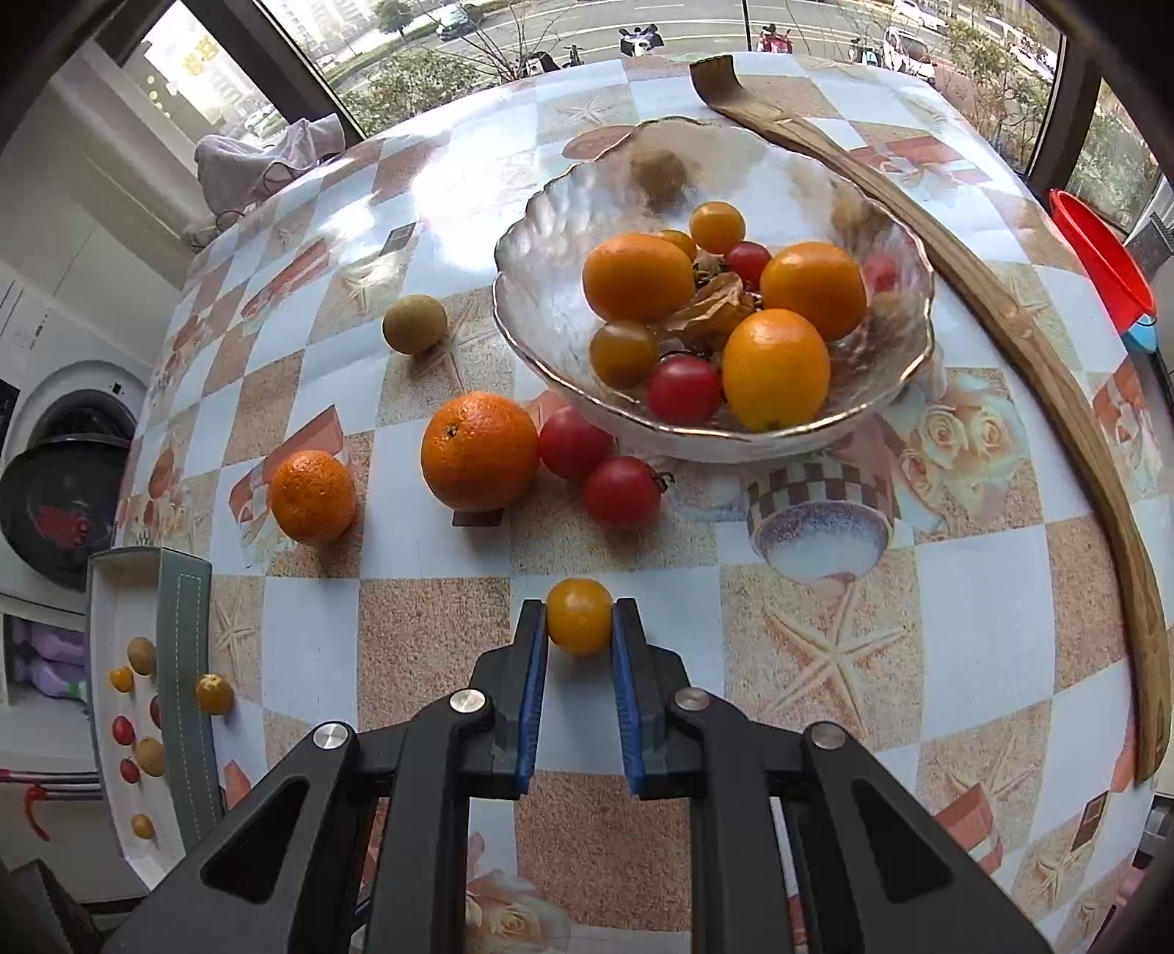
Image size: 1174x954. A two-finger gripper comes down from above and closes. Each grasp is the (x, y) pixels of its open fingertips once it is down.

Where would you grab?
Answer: [[310, 573], [354, 439]]

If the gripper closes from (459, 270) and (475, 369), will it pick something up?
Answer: No

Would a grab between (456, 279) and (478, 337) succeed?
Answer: No

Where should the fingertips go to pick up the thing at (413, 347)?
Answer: [[419, 289], [423, 391]]

